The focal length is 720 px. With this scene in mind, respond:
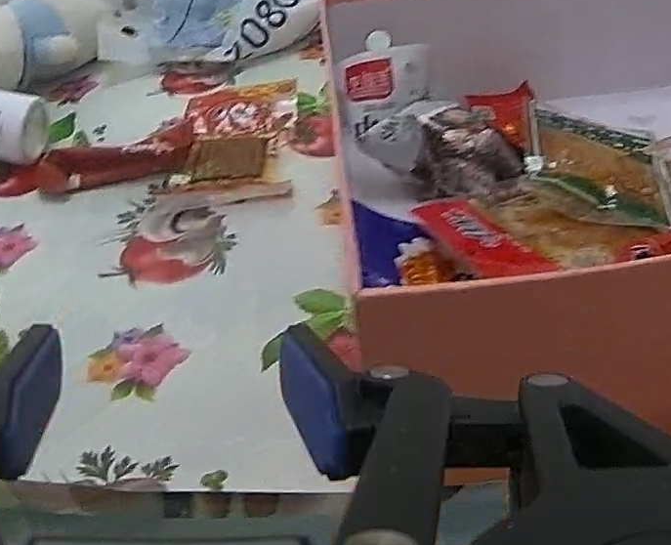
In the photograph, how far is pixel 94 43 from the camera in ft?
2.183

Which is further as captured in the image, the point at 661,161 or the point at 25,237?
the point at 25,237

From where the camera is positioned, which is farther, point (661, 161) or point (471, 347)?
point (661, 161)

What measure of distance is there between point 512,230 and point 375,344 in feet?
0.588

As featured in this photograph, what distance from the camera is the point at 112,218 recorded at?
0.508 m

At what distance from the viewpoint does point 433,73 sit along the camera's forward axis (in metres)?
0.541

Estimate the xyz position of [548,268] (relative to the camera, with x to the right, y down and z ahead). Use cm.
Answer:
(11.0, 0.0, 36.2)

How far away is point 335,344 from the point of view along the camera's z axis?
389 millimetres

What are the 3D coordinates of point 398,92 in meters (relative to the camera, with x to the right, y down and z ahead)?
(0.043, -0.115, 0.460)

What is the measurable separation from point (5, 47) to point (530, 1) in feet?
1.554

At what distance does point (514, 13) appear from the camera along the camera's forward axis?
1.686ft

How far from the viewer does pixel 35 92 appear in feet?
2.260

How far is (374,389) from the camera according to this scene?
0.325 feet

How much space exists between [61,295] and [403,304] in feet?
0.945

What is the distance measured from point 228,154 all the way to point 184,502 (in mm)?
301

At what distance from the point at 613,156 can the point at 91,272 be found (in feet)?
1.164

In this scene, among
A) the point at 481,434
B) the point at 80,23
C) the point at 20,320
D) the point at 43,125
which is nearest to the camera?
the point at 481,434

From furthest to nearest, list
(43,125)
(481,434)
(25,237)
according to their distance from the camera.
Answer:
(43,125) → (25,237) → (481,434)

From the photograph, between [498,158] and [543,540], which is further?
[498,158]

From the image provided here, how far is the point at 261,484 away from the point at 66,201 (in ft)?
1.011

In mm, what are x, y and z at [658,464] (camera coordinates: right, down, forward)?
(39, 24, 79)

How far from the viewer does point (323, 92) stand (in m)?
0.619

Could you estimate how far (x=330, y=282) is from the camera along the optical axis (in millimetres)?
432
